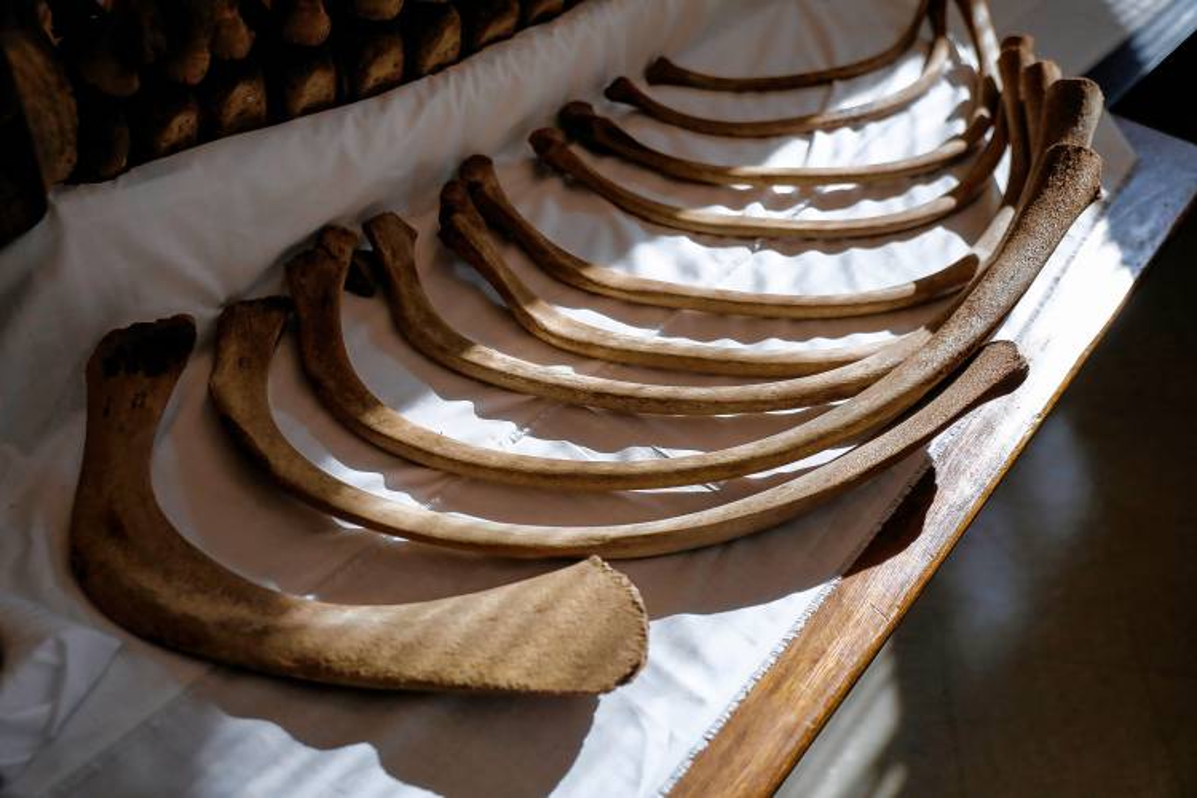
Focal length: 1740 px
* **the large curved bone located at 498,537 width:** 0.06 m
